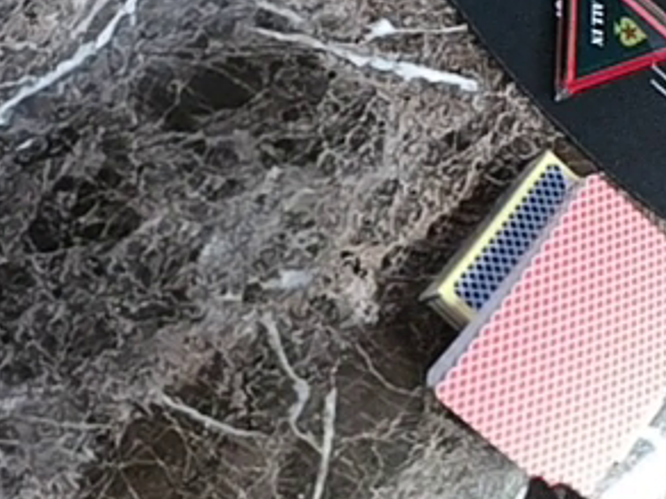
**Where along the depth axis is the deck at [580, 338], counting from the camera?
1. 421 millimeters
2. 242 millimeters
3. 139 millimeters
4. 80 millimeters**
2. 242 millimeters

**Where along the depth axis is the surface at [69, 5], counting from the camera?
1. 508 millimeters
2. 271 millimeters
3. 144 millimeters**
2. 271 millimeters

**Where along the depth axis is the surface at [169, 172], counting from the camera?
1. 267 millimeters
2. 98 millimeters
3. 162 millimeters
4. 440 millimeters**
1. 267 millimeters

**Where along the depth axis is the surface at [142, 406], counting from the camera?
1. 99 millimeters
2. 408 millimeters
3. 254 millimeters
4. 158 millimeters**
3. 254 millimeters

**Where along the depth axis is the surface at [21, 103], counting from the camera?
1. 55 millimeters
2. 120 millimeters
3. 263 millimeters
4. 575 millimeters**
3. 263 millimeters

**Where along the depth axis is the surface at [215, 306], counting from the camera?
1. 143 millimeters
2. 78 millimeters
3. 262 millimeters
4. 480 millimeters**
3. 262 millimeters

